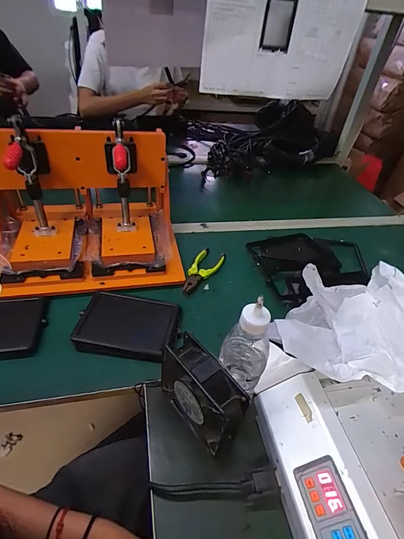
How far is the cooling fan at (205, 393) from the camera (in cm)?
41.1
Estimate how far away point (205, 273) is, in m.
0.674
